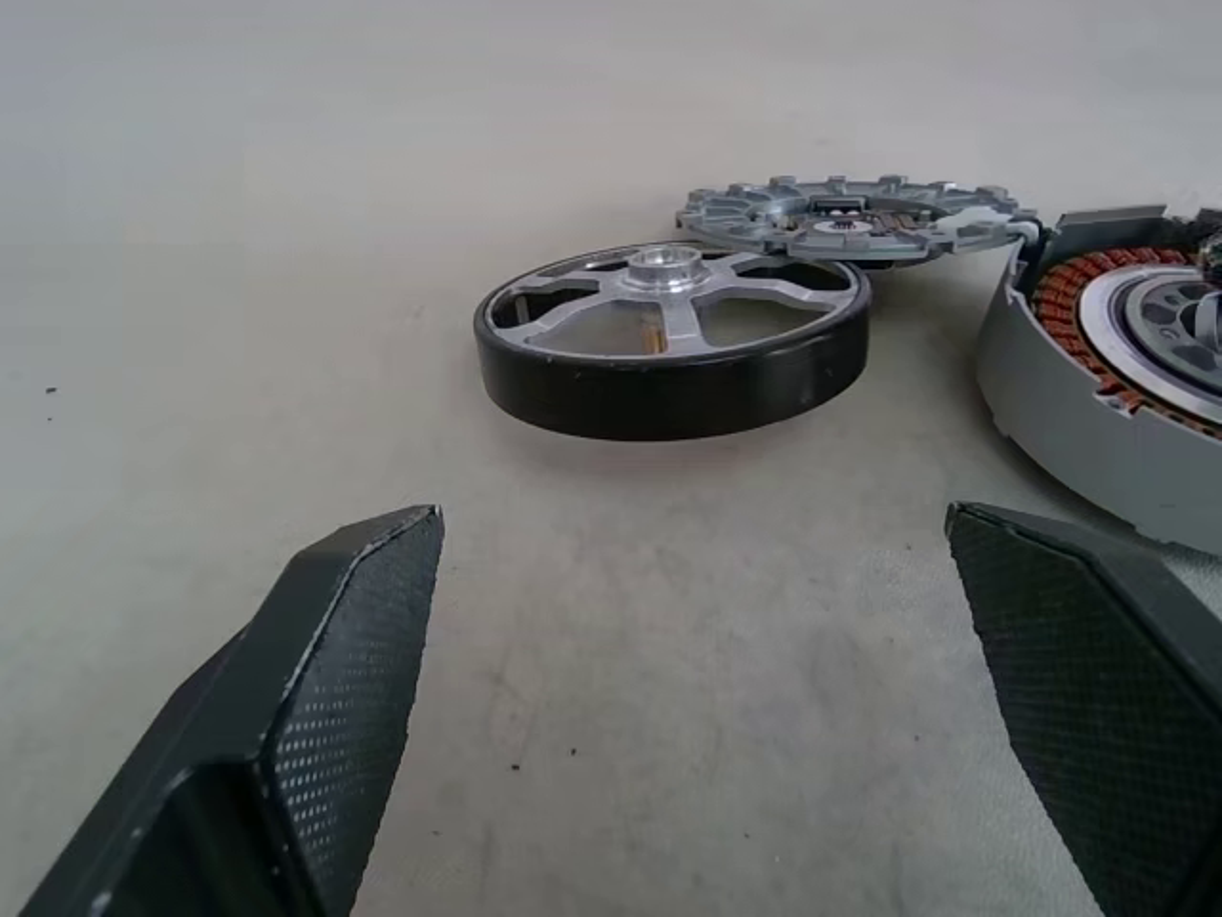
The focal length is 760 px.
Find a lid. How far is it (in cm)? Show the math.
Pixel: (837, 218)
Edges: (676, 218), (1032, 218)
Span in the image = 1032 - 676 = 356 px
Actual span ≈ 8.9 cm
Depth = focal length × actual span / span in the image = 760 × 8.9 / 356 = 19.0 cm
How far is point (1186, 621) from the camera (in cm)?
6.3
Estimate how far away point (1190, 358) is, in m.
0.147
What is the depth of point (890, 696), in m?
0.125
